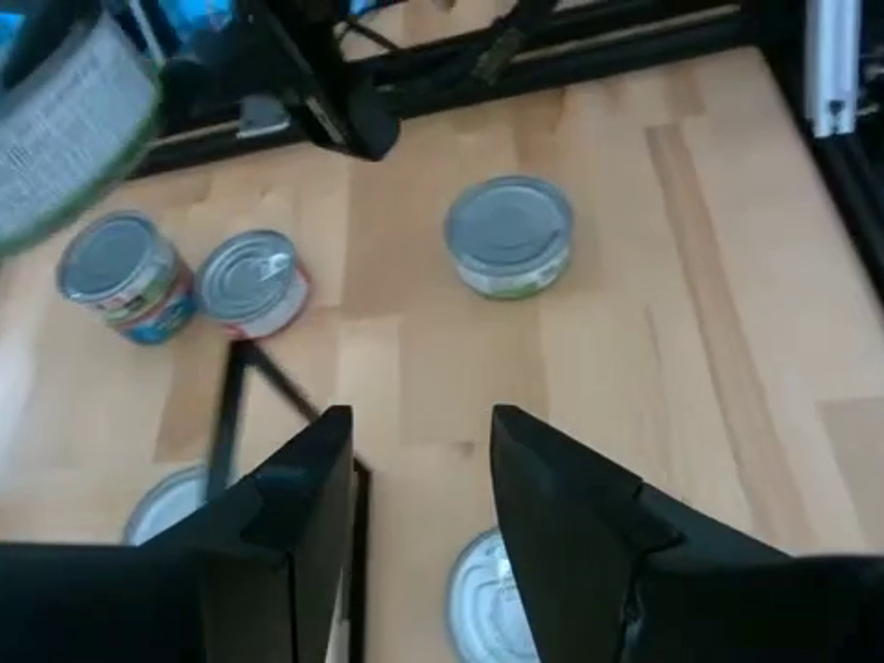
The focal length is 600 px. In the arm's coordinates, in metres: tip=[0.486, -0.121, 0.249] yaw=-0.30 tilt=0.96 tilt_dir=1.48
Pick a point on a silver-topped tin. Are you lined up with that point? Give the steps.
Silver-topped tin: pixel (487, 599)
Going straight down, the gripper lands at: (521, 626)
Error right in the picture ≈ -0.013 m
Error up in the picture ≈ 0.009 m
Picture right, in the arm's axes = (cos(yaw), sin(yaw)) = (cos(-0.30), sin(-0.30)) = (0.955, -0.296)
Picture up, in the arm's axes = (-sin(yaw), cos(yaw)) = (0.296, 0.955)
Move = error right × picture right + error up × picture up = -0.013 × (0.955, -0.296) + 0.009 × (0.296, 0.955) = (-0.010, 0.012) m
Target = tip + move = (0.486, -0.121) + (-0.010, 0.012) = (0.476, -0.109) m
Distance to move = √((-0.010)² + 0.012²) = 0.016 m
Lined up (within 0.02 m)? 0.016 < 0.02, so yes
